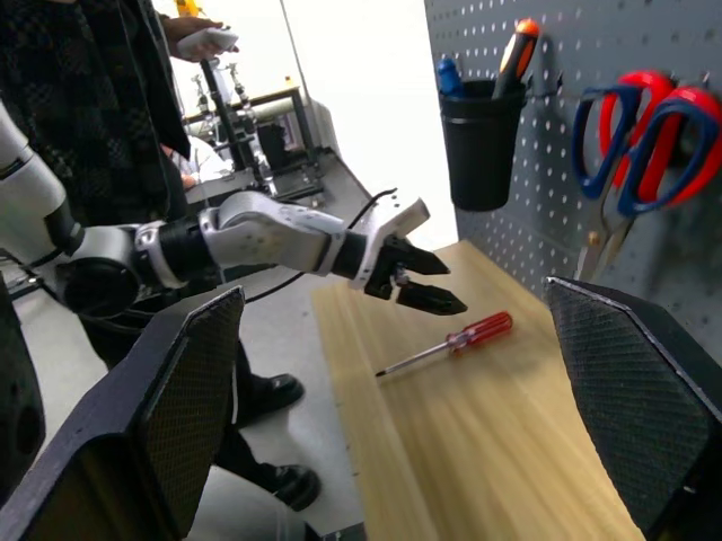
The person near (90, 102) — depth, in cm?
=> 66.0
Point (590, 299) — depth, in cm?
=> 8.5
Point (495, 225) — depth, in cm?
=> 63.9
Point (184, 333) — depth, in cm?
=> 7.3
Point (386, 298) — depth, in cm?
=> 46.8
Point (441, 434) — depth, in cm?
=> 43.5
